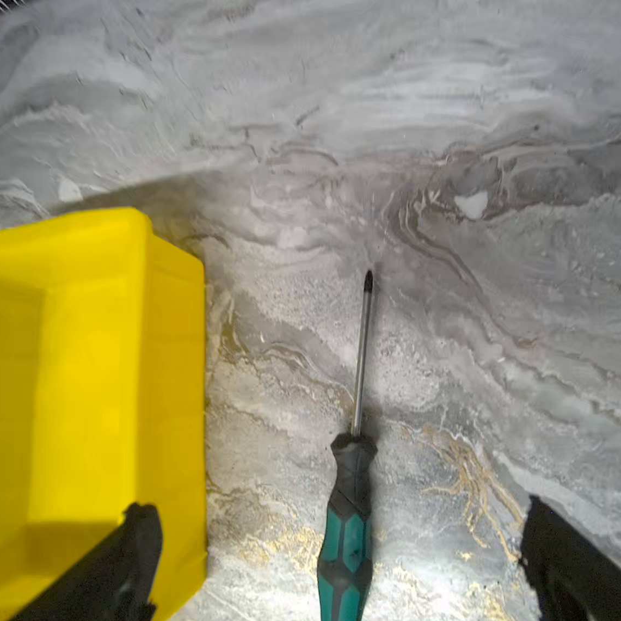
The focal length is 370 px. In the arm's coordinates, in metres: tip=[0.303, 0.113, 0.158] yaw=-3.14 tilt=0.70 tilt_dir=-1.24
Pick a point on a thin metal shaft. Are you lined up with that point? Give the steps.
Thin metal shaft: pixel (368, 284)
Spot straight below the gripper: (404, 446)
Error right in the picture: about -0.021 m
Error up in the picture: about 0.101 m
Picture right, in the arm's axes = (cos(yaw), sin(yaw)) = (cos(-3.14), sin(-3.14)) = (-1.000, -0.002)
Picture up, in the arm's axes = (-sin(yaw), cos(yaw)) = (0.002, -1.000)
Move = error right * picture right + error up * picture up = -0.021 * (-1.000, -0.002) + 0.101 * (0.002, -1.000) = (0.021, -0.101) m
New position = tip + move = (0.303, 0.113) + (0.021, -0.101) = (0.324, 0.012) m
Distance to move = sqrt(0.021^2 + (-0.101)^2) = 0.103 m
Lined up (within 0.02 m)? 0.103 >= 0.02, so no
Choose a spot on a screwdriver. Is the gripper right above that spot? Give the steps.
Screwdriver: pixel (346, 556)
Spot straight below the gripper: (404, 446)
Error right in the picture: about -0.031 m
Error up in the picture: about -0.053 m
Picture right, in the arm's axes = (cos(yaw), sin(yaw)) = (cos(-3.14), sin(-3.14)) = (-1.000, -0.002)
Picture up, in the arm's axes = (-sin(yaw), cos(yaw)) = (0.002, -1.000)
Move = error right * picture right + error up * picture up = -0.031 * (-1.000, -0.002) + (-0.053) * (0.002, -1.000) = (0.031, 0.053) m
New position = tip + move = (0.303, 0.113) + (0.031, 0.053) = (0.334, 0.166) m
Distance to move = sqrt(0.031^2 + 0.053^2) = 0.061 m
Lined up (within 0.02 m)? 0.061 >= 0.02, so no
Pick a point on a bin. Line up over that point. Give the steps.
Bin: pixel (59, 427)
Spot straight below the gripper: (404, 446)
Error right in the picture: about -0.275 m
Error up in the picture: about 0.007 m
Picture right, in the arm's axes = (cos(yaw), sin(yaw)) = (cos(-3.14), sin(-3.14)) = (-1.000, -0.002)
Picture up, in the arm's axes = (-sin(yaw), cos(yaw)) = (0.002, -1.000)
Move = error right * picture right + error up * picture up = -0.275 * (-1.000, -0.002) + 0.007 * (0.002, -1.000) = (0.275, -0.006) m
New position = tip + move = (0.303, 0.113) + (0.275, -0.006) = (0.578, 0.107) m
Distance to move = sqrt(0.275^2 + (-0.006)^2) = 0.275 m
Lined up before the move (within 0.02 m)? 0.275 >= 0.02, so no
